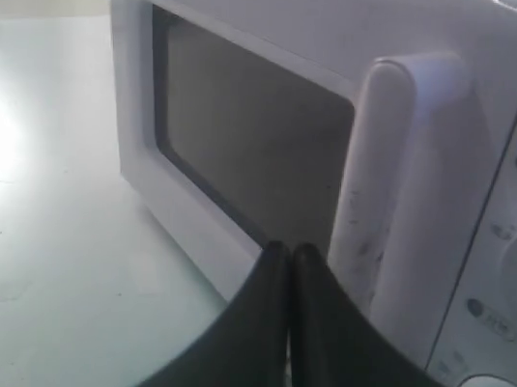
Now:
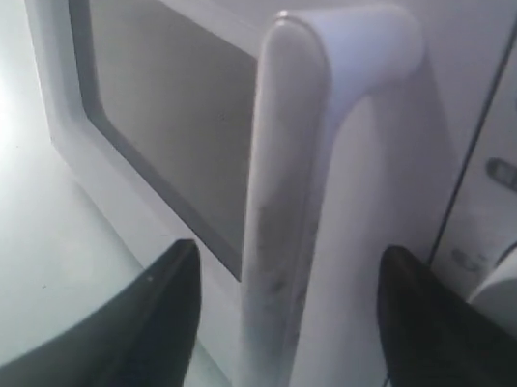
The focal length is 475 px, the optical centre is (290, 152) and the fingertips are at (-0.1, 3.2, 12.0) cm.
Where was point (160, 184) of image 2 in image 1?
[225, 204]
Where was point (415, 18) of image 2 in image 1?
[464, 61]
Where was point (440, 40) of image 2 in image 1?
[482, 75]
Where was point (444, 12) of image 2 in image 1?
[485, 56]
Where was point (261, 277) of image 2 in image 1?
[350, 244]
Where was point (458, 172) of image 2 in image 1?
[496, 165]
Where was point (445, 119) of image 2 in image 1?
[486, 129]
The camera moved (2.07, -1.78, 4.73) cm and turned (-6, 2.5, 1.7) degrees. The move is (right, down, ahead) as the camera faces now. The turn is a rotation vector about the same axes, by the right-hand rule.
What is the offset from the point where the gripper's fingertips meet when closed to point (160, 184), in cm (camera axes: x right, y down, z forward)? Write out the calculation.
In image 1: (225, 204)
Lens distortion: small
With the camera's turn undone = (225, 204) rotated by (6, -2.5, -1.7) degrees = (205, 156)
Parallax in x = 205 - 160 = 45 px
Pixels from centre = 205 - 290 = -85 px
Depth = (focal length · move right - pixels from centre · move ahead) / parallax = (475 · 2.07 - (-85) · 4.73) / 45 = (983.25 - (-402.05)) / 45 = 1385.3 / 45 = 30.8 cm
Right of the camera = (x - centre x) · depth / focal length = (160 - 290) · 30.8 / 475 = -8.4 cm
Down from the camera = (y - centre y) · depth / focal length = (184 - 152) · 30.8 / 475 = 2.1 cm
From the fingertips = (right, down, depth) - fingertips = (-8.4, 2.1, 30.8) - (-0.1, 3.2, 12.0) = (-8.3, -1.1, 18.8) cm
Between the fingers? no
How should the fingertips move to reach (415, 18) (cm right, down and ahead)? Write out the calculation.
In image 1: (464, 61)
Lens distortion: small, but the shift is too small to rely on once the turn is undone
Depth by eye ≈ 10.7 cm
Right of the camera = (x - centre x) · depth / focal length = (415 - 290) · 10.7 / 475 = 2.8 cm
Down from the camera = (y - centre y) · depth / focal length = (18 - 152) · 10.7 / 475 = -3.0 cm
From the fingertips = (right, down, depth) - fingertips = (2.8, -3.0, 10.7) - (-0.1, 3.2, 12.0) = (2.9, -6.2, -1.3) cm
Between the fingers? no
